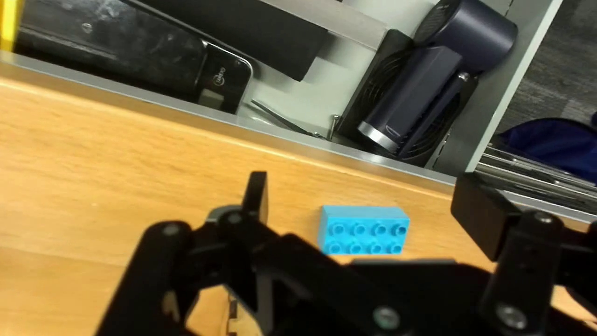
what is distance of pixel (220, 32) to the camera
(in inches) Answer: 13.1 inches from the camera.
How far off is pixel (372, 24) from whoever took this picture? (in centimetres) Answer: 32.7 centimetres or so.
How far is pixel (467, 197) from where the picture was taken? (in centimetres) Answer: Maybe 14.9 centimetres.
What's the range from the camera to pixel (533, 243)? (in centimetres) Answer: 9.4 centimetres or so.
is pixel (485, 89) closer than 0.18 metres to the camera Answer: no
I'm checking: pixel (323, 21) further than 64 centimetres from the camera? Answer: no
